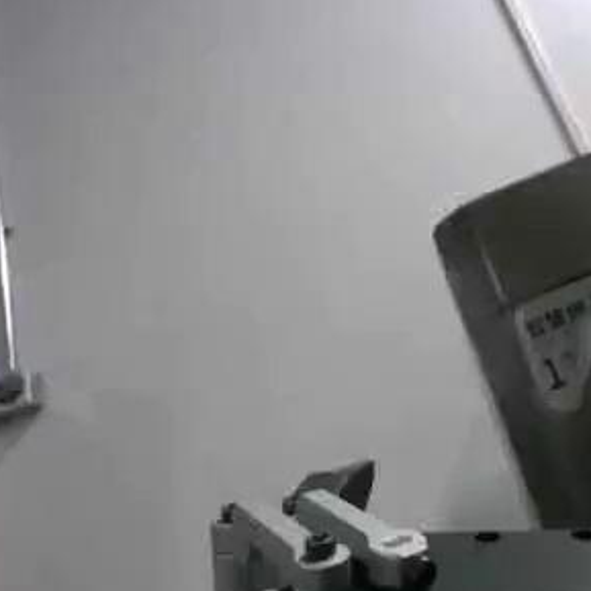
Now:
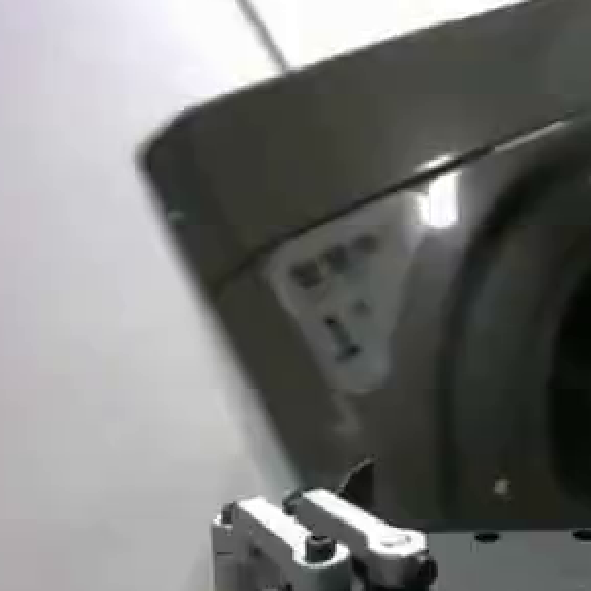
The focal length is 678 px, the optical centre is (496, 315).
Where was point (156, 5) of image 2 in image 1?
[444, 32]
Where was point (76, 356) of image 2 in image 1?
[375, 324]
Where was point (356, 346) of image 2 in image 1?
[562, 382]
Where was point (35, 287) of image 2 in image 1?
[350, 268]
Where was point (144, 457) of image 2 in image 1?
[417, 406]
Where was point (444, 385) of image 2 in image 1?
out of view
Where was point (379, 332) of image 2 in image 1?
[579, 372]
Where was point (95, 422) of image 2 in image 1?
[385, 375]
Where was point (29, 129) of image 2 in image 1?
[350, 143]
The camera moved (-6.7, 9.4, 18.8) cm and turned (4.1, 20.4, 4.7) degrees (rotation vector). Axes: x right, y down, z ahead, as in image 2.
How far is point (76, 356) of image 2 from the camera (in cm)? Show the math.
In image 1: (375, 324)
Lens distortion: small
With the camera's turn undone = (375, 324) rotated by (-4.1, -20.4, -4.7) degrees = (99, 400)
Parallax in y = 400 − 356 = 44 px
Pixels from centre = 400 − 315 = 85 px
Depth = (focal length × move down − pixels from centre × move ahead) ÷ parallax = (678 × 9.4 − 85 × 18.8) ÷ 44 = (6373.2 − 1598) ÷ 44 = 4775.2 ÷ 44 = 108.5 cm
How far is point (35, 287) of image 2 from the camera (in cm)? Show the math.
In image 1: (350, 268)
Lens distortion: small
With the camera's turn undone = (350, 268) rotated by (-4.1, -20.4, -4.7) degrees = (62, 339)
Parallax in y = 339 − 287 = 52 px
Pixels from centre = 339 − 315 = 24 px
Depth = (focal length × move down − pixels from centre × move ahead) ÷ parallax = (678 × 9.4 − 24 × 18.8) ÷ 52 = (6373.2 − 451.2) ÷ 52 = 5922 ÷ 52 = 113.9 cm
